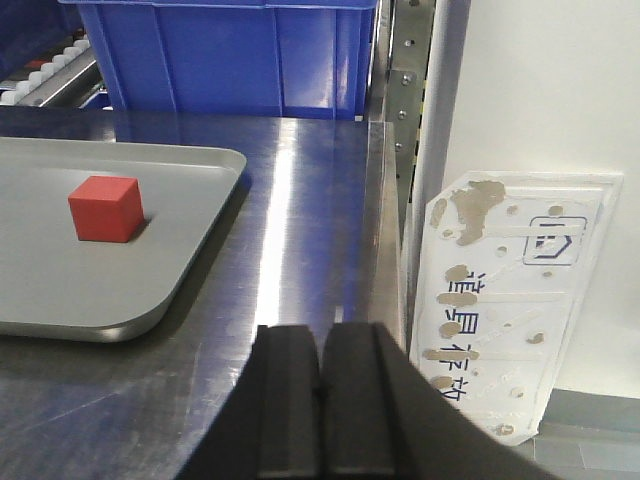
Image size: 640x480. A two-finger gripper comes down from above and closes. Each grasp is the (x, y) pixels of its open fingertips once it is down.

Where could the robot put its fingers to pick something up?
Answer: [[63, 214], [172, 216]]

